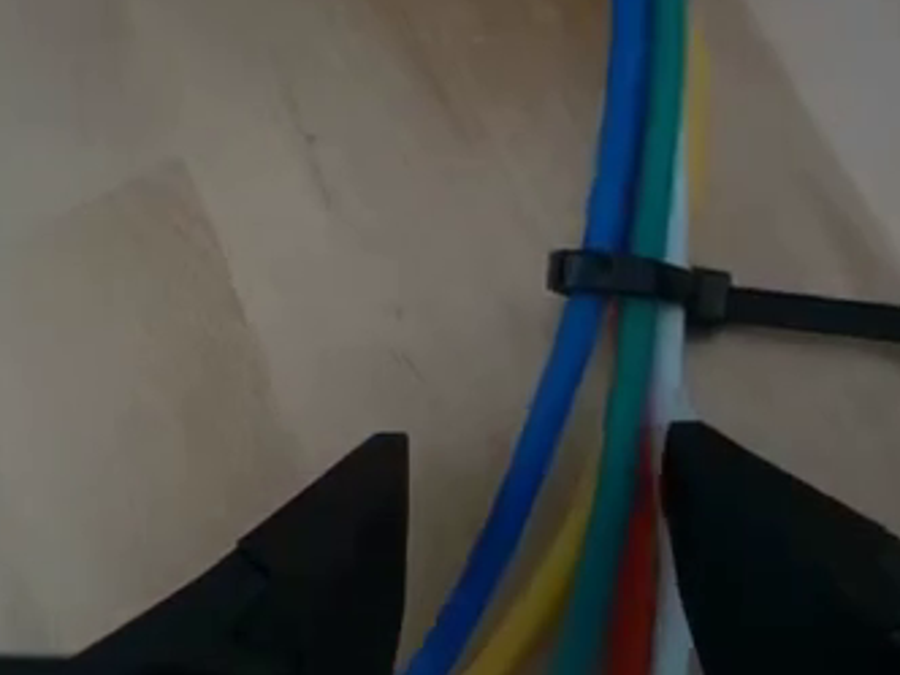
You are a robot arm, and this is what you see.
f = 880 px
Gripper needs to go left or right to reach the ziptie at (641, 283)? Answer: right
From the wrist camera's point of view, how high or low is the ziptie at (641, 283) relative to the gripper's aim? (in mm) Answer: up: 22
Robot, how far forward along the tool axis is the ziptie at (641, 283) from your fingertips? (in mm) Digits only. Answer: 10
